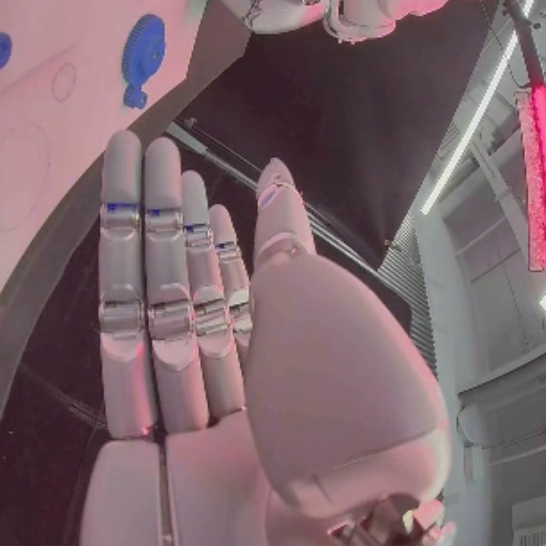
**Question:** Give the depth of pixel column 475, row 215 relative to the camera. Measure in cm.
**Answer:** The depth is 223.4 centimetres.

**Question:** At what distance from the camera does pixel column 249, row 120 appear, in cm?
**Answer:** Close to 101.4 centimetres.

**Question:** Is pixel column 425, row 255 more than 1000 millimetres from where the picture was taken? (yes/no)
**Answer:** Yes.

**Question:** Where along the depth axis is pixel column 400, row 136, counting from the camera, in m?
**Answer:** It's about 1.084 metres away.

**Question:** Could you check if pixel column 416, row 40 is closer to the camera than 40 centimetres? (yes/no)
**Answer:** No.

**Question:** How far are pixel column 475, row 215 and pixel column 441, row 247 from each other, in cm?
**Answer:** 80.5 centimetres or so.

